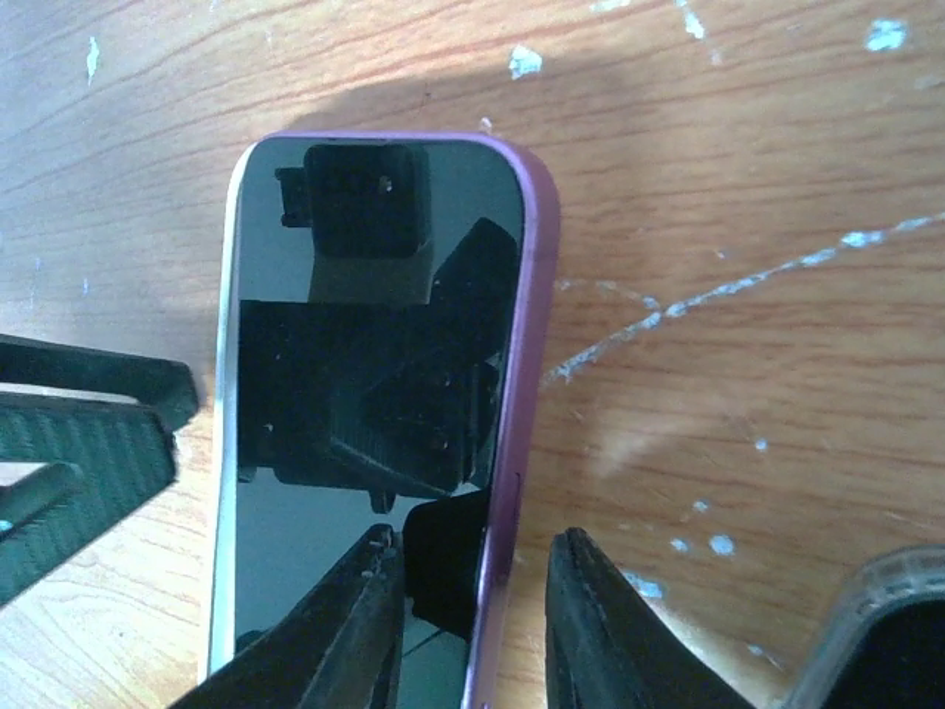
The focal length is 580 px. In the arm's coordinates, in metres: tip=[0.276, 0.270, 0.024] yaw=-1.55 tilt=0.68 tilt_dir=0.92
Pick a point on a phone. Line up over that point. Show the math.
Phone: pixel (386, 294)
Where the gripper would land: (497, 537)
Error right in the picture ≈ -0.021 m
Error up in the picture ≈ 0.041 m
Picture right, in the arm's axes = (cos(yaw), sin(yaw)) = (cos(-1.55), sin(-1.55)) = (0.021, -1.000)
Picture up, in the arm's axes = (-sin(yaw), cos(yaw)) = (1.000, 0.021)
Move = error right × picture right + error up × picture up = -0.021 × (0.021, -1.000) + 0.041 × (1.000, 0.021) = (0.041, 0.022) m
Target = tip + move = (0.276, 0.270) + (0.041, 0.022) = (0.317, 0.292) m
Length of the move = √(0.041² + 0.022²) = 0.047 m
Lined up before the move (within 0.02 m)? 0.047 ≥ 0.02, so no
